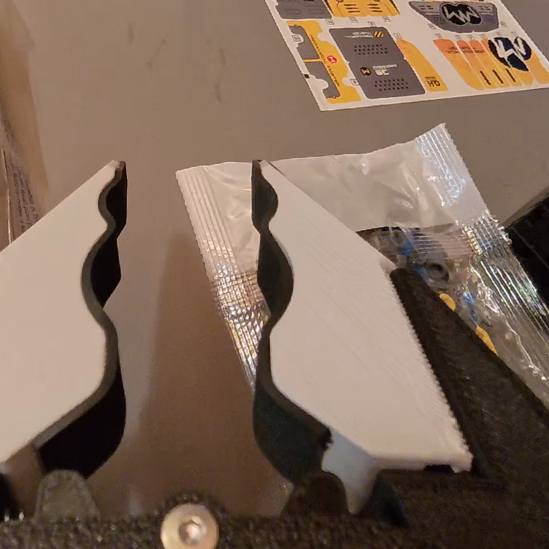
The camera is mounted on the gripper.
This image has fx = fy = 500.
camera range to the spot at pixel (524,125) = 0.307 meters
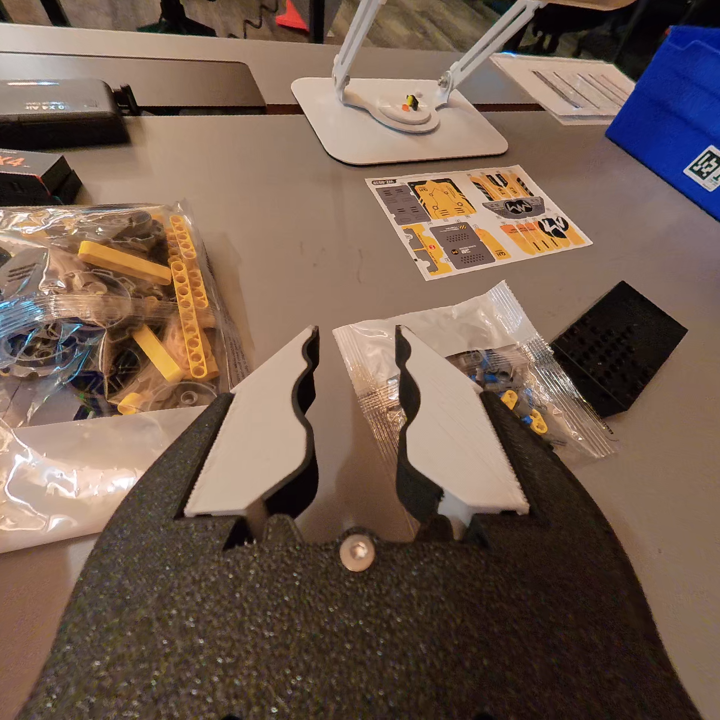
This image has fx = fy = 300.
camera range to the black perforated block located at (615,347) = 0.203 meters
